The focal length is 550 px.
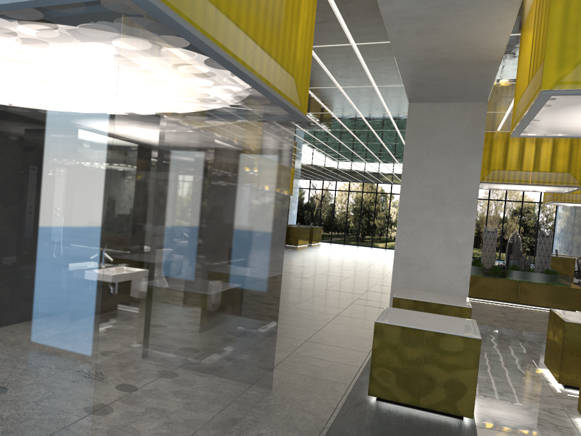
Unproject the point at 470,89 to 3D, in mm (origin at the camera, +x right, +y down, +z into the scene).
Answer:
(3560, -2618, 12433)

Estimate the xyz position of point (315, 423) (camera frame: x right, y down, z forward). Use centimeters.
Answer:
(28, 252, 694)

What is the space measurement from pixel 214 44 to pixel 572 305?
63.4 ft

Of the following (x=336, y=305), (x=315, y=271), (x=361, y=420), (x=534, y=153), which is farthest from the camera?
(x=315, y=271)

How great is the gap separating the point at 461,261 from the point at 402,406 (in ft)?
20.5

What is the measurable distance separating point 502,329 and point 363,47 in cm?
857

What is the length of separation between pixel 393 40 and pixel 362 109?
340 inches

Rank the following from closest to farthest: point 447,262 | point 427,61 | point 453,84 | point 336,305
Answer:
point 427,61
point 453,84
point 447,262
point 336,305

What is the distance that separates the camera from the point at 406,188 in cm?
1397

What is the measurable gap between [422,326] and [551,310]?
4.57 metres

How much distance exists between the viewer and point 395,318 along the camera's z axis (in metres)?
8.48

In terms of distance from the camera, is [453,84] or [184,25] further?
[453,84]

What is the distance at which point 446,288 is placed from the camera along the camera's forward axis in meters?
13.7

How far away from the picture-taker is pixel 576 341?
1030 cm

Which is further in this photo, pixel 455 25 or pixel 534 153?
pixel 534 153

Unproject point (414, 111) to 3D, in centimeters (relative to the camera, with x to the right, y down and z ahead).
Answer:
(281, -251, 1394)

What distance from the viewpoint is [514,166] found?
20.9 meters

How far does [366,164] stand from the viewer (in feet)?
117

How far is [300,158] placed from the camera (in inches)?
1354

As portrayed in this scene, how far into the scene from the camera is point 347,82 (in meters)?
14.4

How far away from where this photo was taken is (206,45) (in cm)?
444

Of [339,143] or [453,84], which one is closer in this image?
[453,84]

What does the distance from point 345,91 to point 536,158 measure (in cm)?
855
